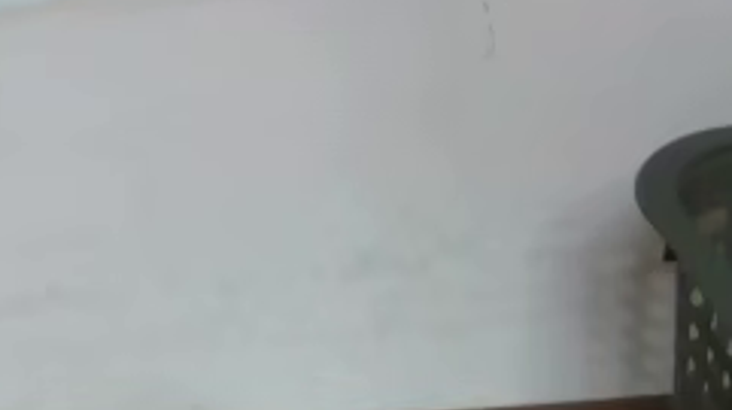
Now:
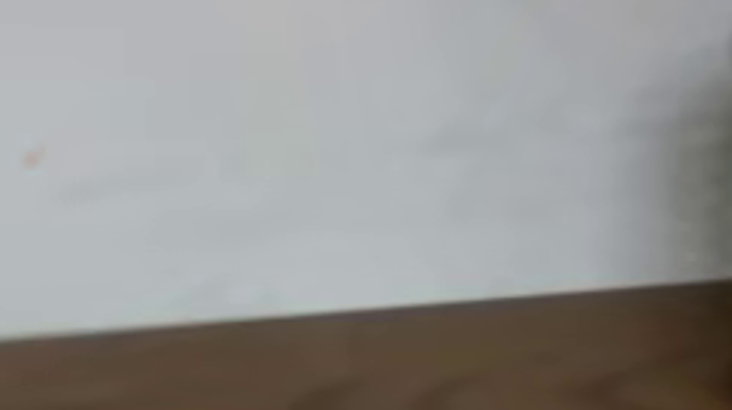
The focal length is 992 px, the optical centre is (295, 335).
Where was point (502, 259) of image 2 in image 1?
[426, 375]
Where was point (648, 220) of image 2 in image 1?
[563, 339]
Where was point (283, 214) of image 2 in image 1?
[213, 329]
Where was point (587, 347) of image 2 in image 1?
out of view
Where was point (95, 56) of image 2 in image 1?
[30, 176]
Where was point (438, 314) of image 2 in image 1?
out of view
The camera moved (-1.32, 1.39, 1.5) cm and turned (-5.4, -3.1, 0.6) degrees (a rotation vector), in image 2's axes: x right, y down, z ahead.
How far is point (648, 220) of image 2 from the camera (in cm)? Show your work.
Same point in image 1: (563, 339)
Lens distortion: small
Corrected for the turn = (563, 339) rotated by (5.4, 3.1, -0.6) degrees = (622, 241)
Parallax in x = 622 - 648 = -26 px
Pixels from centre = 622 - 295 = 327 px
Depth = (focal length * move right - pixels from centre * move ahead) / parallax = (992 * (-1.32) - 327 * 1.5) / (-26) = (-1309.44 - 490.5) / (-26) = -1799.94 / (-26) = 69.2 cm
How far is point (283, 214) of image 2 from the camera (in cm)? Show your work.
Same point in image 1: (213, 329)
Lens distortion: small
Corrected for the turn = (213, 329) rotated by (5.4, 3.1, -0.6) degrees = (266, 236)
Parallax in y = 236 - 214 = 22 px
Pixels from centre = 236 - 335 = -99 px
Depth = (focal length * move down - pixels from centre * move ahead) / parallax = (992 * 1.39 - (-99) * 1.5) / 22 = (1378.88 - (-148.5)) / 22 = 1527.38 / 22 = 69.4 cm
